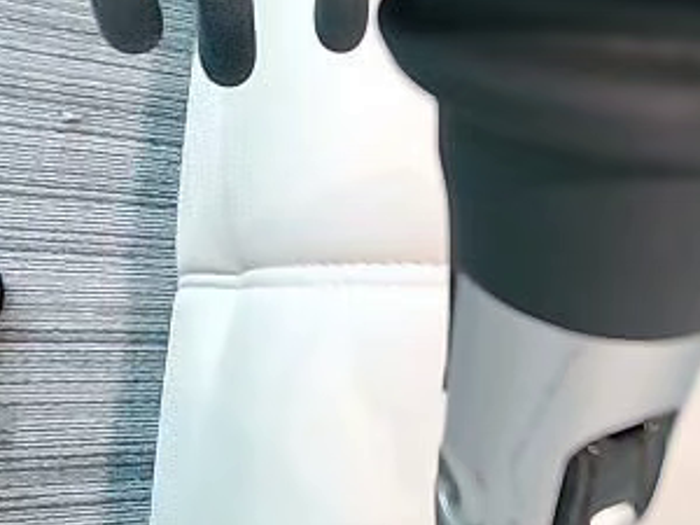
> Tell me the distance from the viewpoint to the spot at (526, 66).
approx. 56 millimeters
> Tell me the distance from the viewpoint to the spot at (617, 463).
approx. 74 millimeters
> Tell me the distance from the viewpoint to the spot at (225, 19).
approx. 169 millimeters
> Tell me the distance from the viewpoint to the spot at (512, 278).
approx. 66 millimeters
> Tell me the distance from the viewpoint to the spot at (117, 187).
approx. 603 millimeters
> Tell me the distance from the viewpoint to the spot at (134, 43).
approx. 176 millimeters
> Tell me the distance from the camera to the spot at (372, 332).
approx. 271 millimeters
